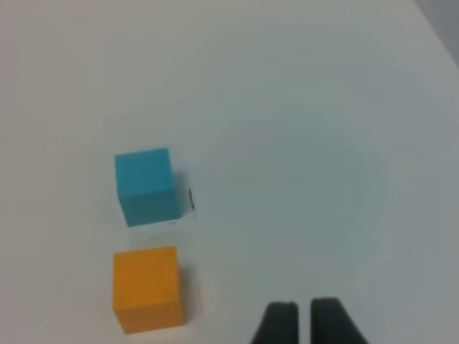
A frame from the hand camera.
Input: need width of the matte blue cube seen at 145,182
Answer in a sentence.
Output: The breadth of the matte blue cube seen at 145,182 is about 40 mm.
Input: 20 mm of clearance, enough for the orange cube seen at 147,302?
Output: no
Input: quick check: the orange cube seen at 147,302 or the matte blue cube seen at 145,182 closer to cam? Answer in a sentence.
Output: Between the orange cube seen at 147,302 and the matte blue cube seen at 145,182, the one closer to the camera is the orange cube.
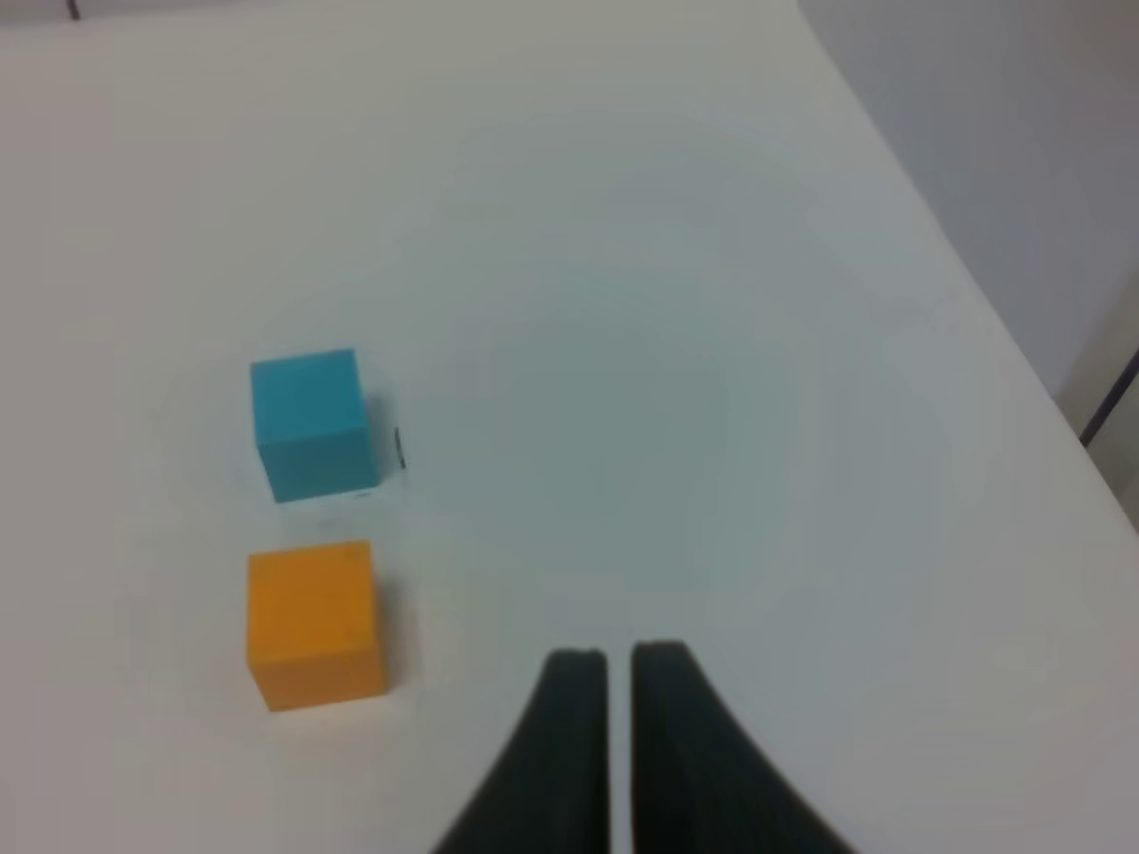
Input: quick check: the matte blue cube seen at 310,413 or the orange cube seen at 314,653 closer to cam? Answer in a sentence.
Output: Between the matte blue cube seen at 310,413 and the orange cube seen at 314,653, the one closer to the camera is the orange cube.
